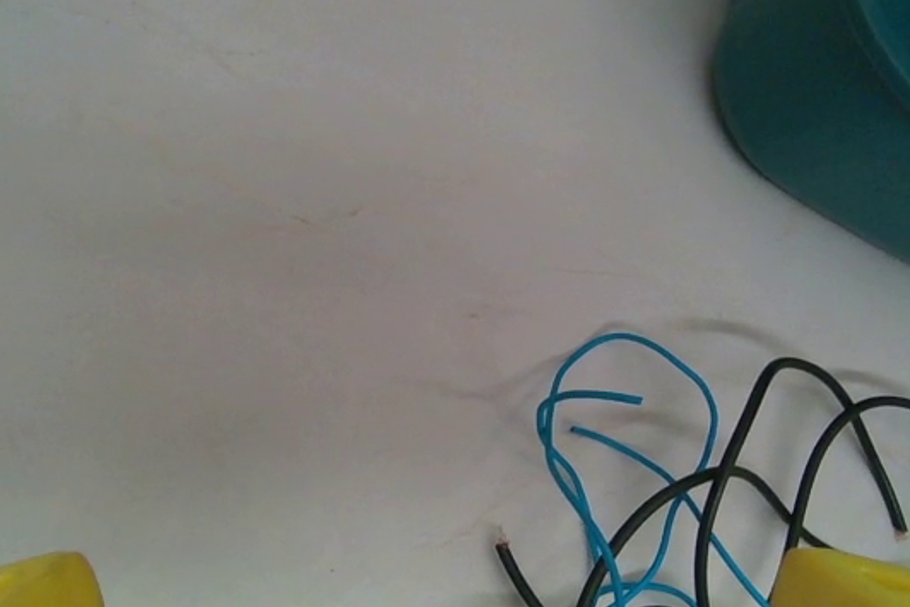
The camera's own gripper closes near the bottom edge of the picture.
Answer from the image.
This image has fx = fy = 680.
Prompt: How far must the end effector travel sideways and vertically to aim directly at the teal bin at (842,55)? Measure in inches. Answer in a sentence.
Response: Move 4.0 in right and 2.5 in up.

